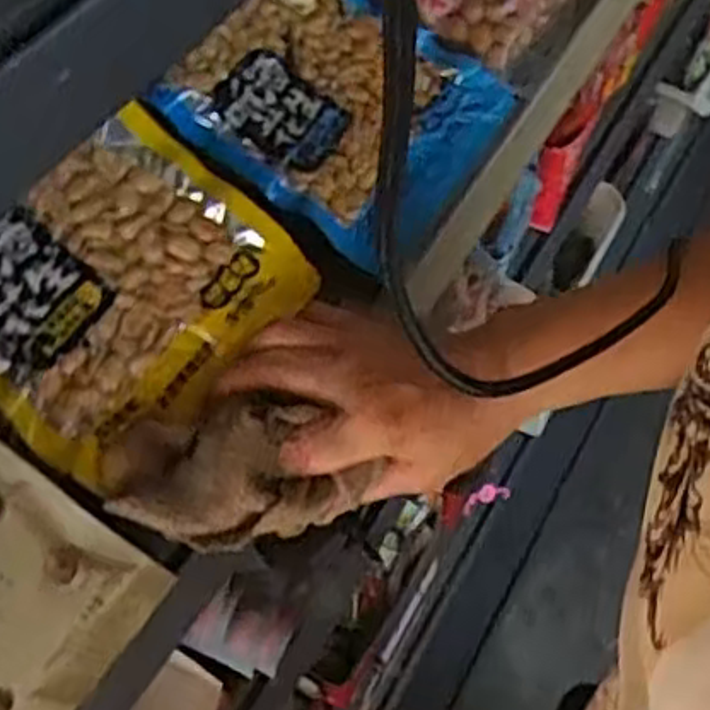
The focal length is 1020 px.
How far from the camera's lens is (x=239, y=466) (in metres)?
0.447

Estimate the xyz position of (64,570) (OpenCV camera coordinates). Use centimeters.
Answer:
(-11.8, 8.8, 44.3)

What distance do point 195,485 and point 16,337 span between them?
0.108 m

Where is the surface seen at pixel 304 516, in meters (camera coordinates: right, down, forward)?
(-0.021, 0.071, 0.462)

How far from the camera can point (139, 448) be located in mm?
465

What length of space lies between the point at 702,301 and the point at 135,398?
263 millimetres

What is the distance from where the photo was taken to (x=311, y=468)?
0.456 meters

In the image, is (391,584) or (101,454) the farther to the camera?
(391,584)

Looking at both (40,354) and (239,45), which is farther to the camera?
(239,45)

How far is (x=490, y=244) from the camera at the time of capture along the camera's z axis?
0.762m

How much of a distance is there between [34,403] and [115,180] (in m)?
0.115

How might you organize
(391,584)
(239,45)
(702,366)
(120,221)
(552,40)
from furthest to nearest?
(391,584), (552,40), (239,45), (120,221), (702,366)

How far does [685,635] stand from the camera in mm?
255

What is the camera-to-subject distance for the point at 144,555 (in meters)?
0.462

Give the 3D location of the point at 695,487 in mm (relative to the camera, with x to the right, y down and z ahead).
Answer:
(92, 36, 269)

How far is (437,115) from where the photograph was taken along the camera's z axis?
595mm

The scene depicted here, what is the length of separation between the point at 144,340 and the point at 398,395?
127 millimetres

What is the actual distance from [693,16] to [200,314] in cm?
96.5

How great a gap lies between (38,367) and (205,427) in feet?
0.268

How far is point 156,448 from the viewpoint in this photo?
46.5 cm

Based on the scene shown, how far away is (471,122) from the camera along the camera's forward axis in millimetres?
605

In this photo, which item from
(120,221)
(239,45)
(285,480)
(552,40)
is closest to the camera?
(285,480)
